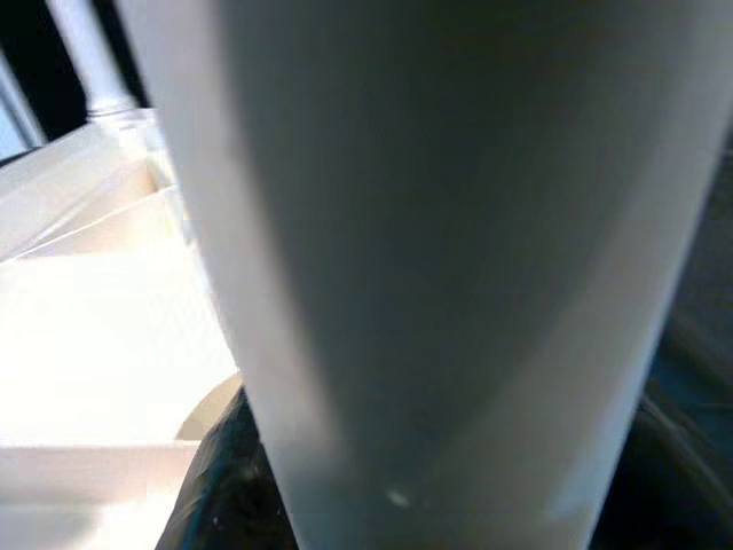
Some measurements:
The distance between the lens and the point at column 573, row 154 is 4.9 cm.
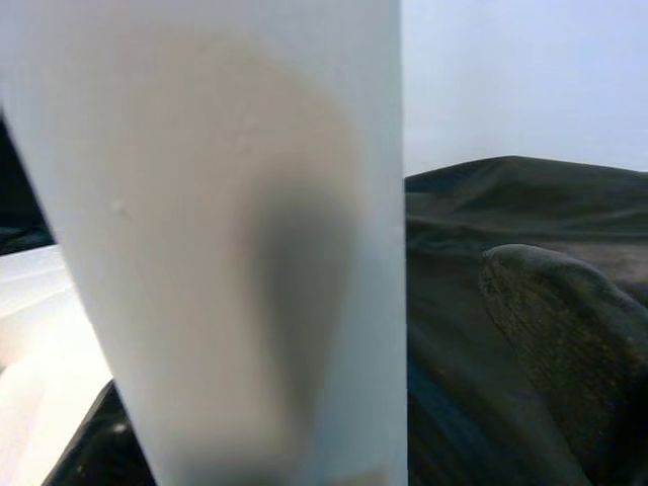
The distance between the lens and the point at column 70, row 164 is 7.7 cm.
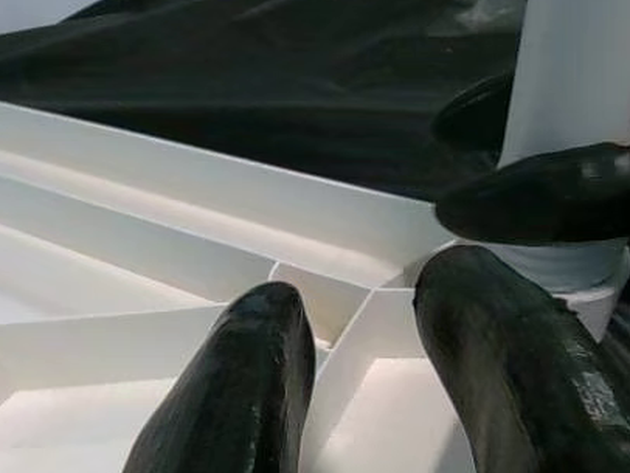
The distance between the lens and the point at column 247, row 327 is 7.9 cm.
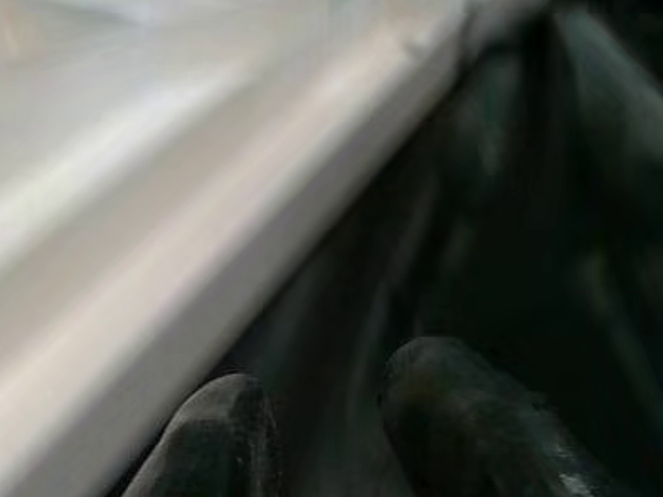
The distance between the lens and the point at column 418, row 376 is 8.7 cm.
